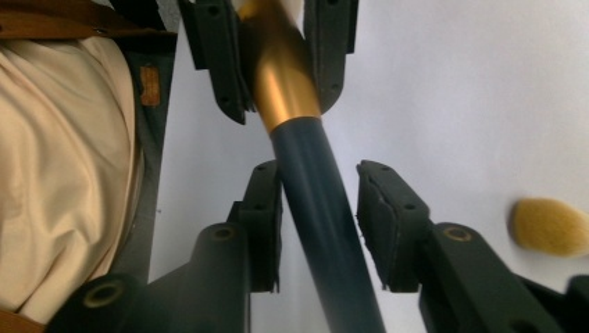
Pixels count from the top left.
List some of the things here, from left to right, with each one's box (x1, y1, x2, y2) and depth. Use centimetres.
- beige fabric bag: [0, 37, 139, 323], 25.5 cm
- yellow sponge: [511, 198, 589, 257], 14.8 cm

